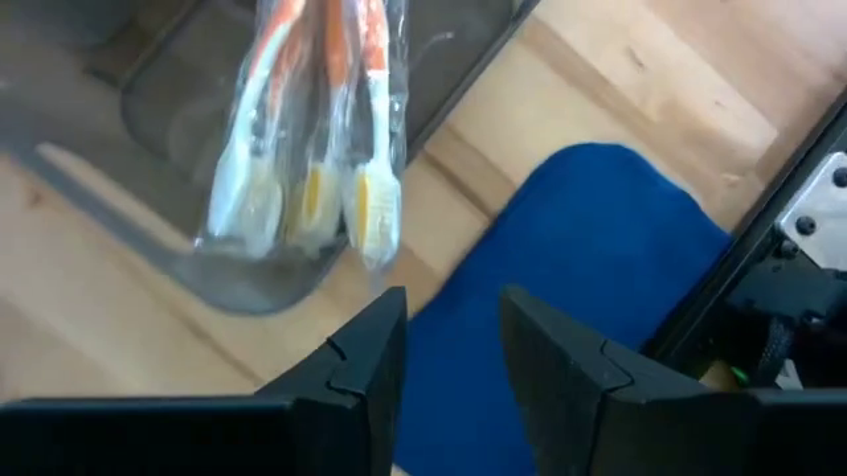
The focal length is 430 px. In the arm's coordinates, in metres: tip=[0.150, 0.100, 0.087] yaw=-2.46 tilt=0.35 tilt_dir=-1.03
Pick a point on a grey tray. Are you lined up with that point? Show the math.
Grey tray: at (175, 97)
Where the gripper would land: (432, 270)
Gap right in the picture ≈ -0.120 m
Gap up in the picture ≈ 0.081 m
Picture right, in the arm's axes = (cos(yaw), sin(yaw)) = (cos(-2.46), sin(-2.46)) = (-0.777, -0.630)
Picture up, in the arm's axes = (-sin(yaw), cos(yaw)) = (0.630, -0.777)
Move = gap right · picture right + gap up · picture up = -0.120 · (-0.777, -0.630) + 0.081 · (0.630, -0.777) = (0.144, 0.013) m
Goal = tip + move = (0.150, 0.100) + (0.144, 0.013) = (0.294, 0.113) m
Length of the move = √(0.144² + 0.013²) = 0.145 m
Lined up (within 0.02 m)? 0.145 ≥ 0.02, so no
